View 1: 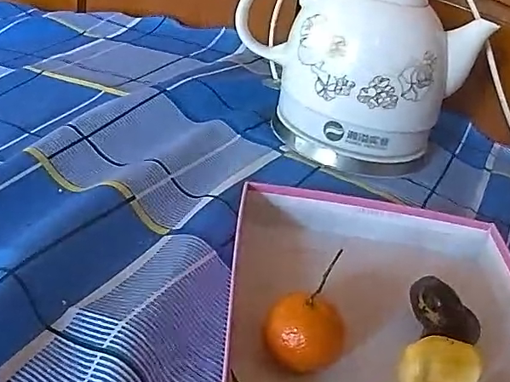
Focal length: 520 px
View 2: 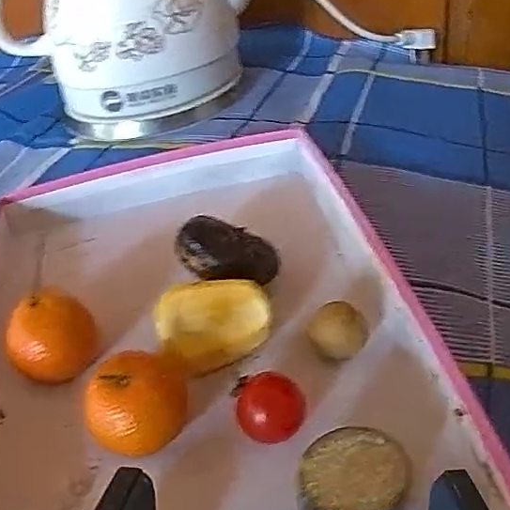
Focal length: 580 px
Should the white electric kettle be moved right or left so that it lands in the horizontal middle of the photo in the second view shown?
Right
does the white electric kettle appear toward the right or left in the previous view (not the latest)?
Right
